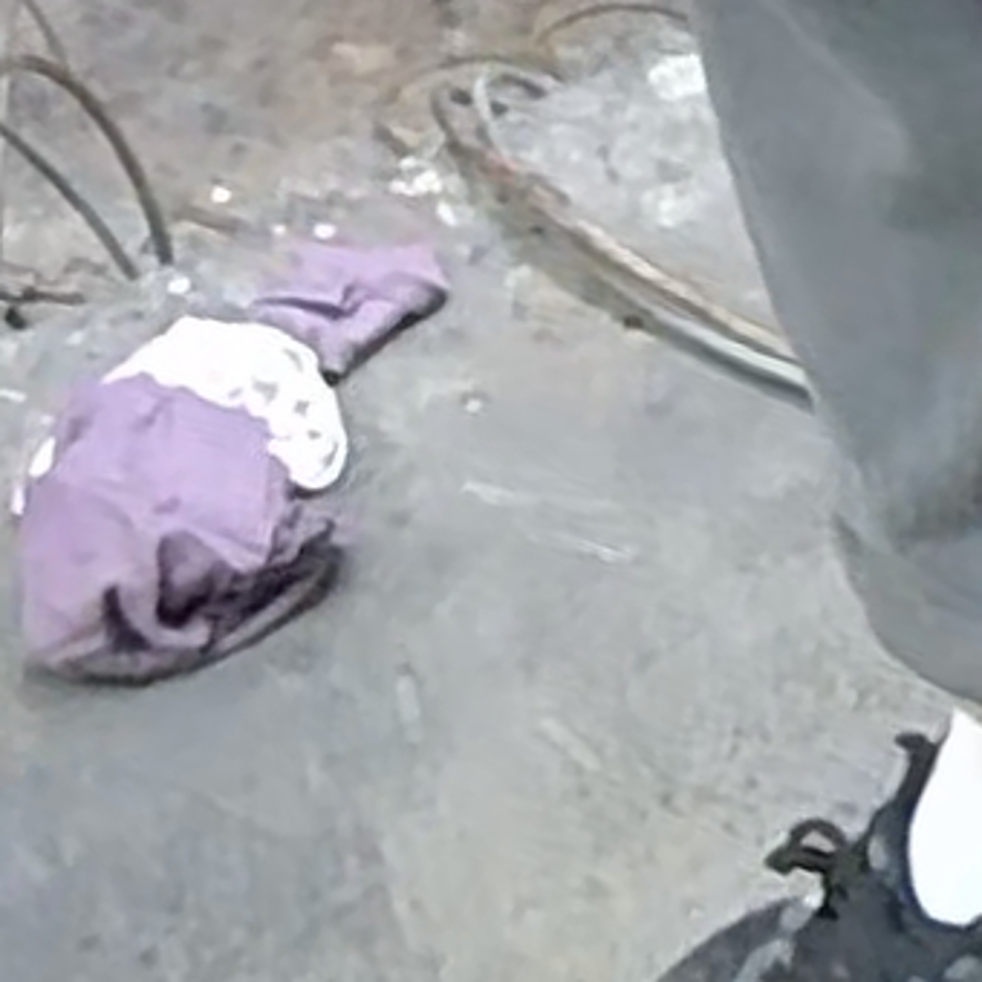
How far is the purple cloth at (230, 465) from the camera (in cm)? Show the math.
Endpoints: (314, 244), (135, 686)
Actual span ≈ 21.4 cm
Span in the image = √((314 - 135)² + (686 - 244)²) = 477 px
Focal length ≈ 1990 px
Depth = focal length · actual span / span in the image = 1990 · 21.4 / 477 = 89.3 cm
